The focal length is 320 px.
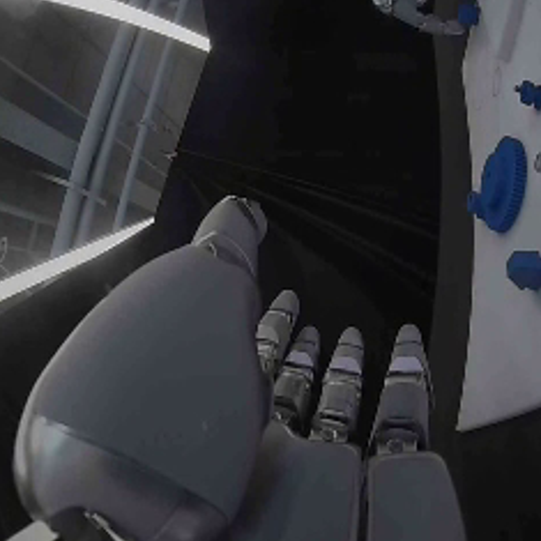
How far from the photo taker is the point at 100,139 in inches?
81.49

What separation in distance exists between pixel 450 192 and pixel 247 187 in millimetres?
1024

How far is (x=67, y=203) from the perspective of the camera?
1953 mm

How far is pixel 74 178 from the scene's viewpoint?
1.942 metres

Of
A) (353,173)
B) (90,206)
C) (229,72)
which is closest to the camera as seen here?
(353,173)

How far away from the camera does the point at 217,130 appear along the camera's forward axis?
4.853 ft

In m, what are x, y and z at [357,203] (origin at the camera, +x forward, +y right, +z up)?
(1.162, 0.335, 0.195)

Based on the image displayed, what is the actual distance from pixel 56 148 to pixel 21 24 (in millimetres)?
824

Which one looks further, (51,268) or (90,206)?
(90,206)

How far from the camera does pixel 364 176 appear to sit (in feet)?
3.842

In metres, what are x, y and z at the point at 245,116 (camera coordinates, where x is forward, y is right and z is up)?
(1.432, -0.108, 0.598)

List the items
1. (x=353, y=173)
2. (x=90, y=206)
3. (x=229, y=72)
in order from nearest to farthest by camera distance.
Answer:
(x=353, y=173)
(x=229, y=72)
(x=90, y=206)

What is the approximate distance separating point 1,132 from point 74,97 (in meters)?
0.738

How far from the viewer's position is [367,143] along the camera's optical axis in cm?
116.6

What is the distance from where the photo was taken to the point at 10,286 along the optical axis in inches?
48.74

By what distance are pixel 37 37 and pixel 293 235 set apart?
2.190m

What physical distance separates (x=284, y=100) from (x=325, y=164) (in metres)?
0.343

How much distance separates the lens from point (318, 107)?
1279mm

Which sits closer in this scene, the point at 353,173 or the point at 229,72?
the point at 353,173

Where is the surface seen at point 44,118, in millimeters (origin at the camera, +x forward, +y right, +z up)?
(1800, -1678, 920)

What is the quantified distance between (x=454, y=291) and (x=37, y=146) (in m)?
2.403

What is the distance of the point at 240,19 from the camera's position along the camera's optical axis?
1.380m
